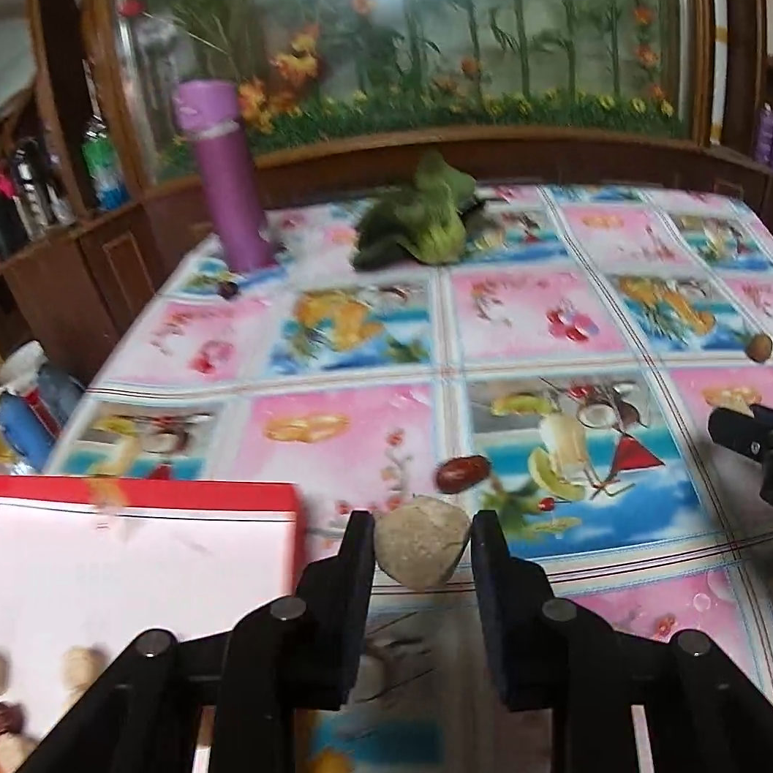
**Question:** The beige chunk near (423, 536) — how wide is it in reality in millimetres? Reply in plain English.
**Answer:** Roughly 24 mm.

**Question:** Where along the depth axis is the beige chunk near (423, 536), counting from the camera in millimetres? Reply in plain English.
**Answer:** The depth is 115 mm.

